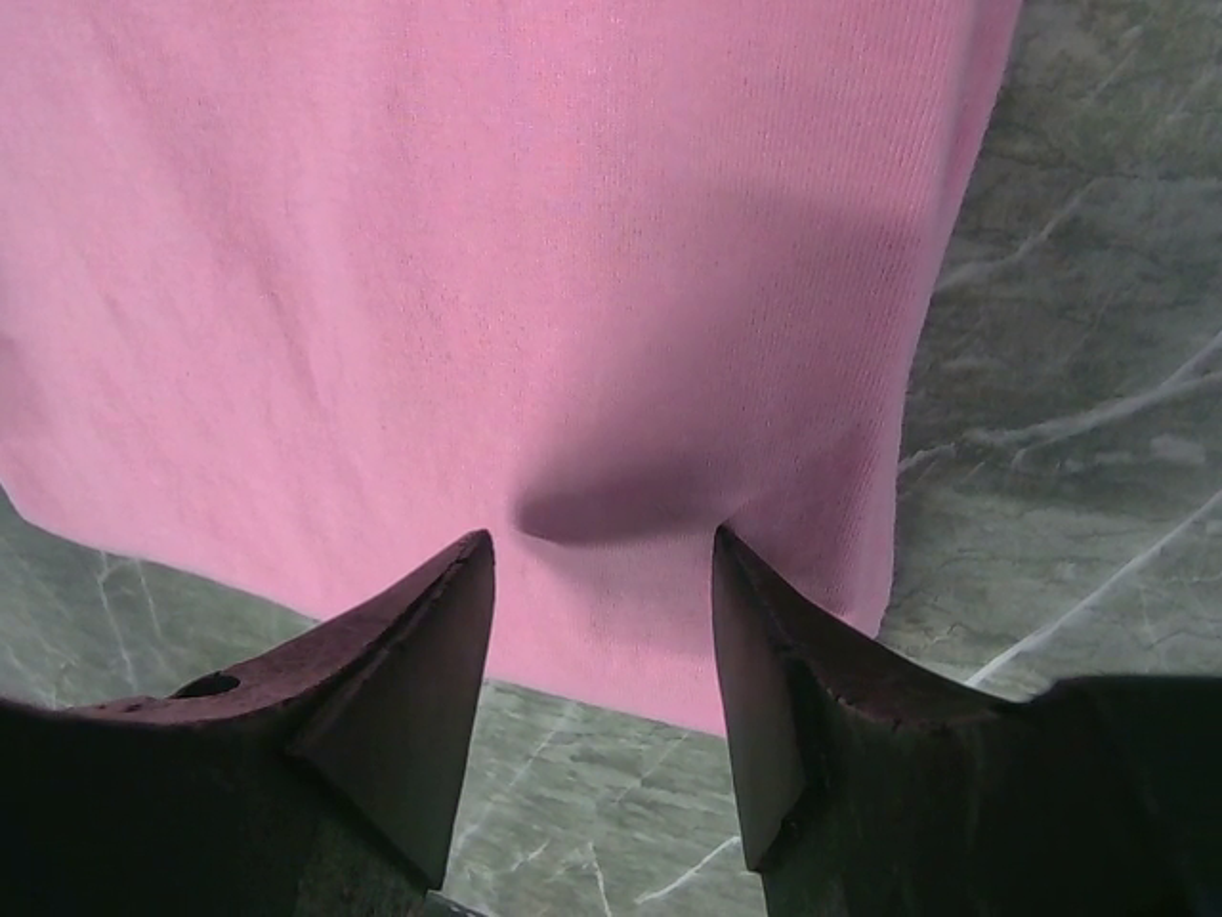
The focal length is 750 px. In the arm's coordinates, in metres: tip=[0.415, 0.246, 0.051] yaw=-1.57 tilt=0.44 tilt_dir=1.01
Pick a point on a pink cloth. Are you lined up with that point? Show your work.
Pink cloth: at (375, 277)
Where the gripper would land: (614, 523)
Gap right in the picture: about -0.050 m
Gap up in the picture: about 0.045 m
Picture right, in the arm's axes = (cos(yaw), sin(yaw)) = (cos(-1.57), sin(-1.57)) = (0.001, -1.000)
Picture up, in the arm's axes = (-sin(yaw), cos(yaw)) = (1.000, 0.001)
Move = gap right * picture right + gap up * picture up = -0.050 * (0.001, -1.000) + 0.045 * (1.000, 0.001) = (0.045, 0.050) m
New position = tip + move = (0.415, 0.246) + (0.045, 0.050) = (0.460, 0.296) m
Distance to move = sqrt(0.045^2 + 0.050^2) = 0.067 m
Lined up (within 0.02 m)? 0.067 >= 0.02, so no
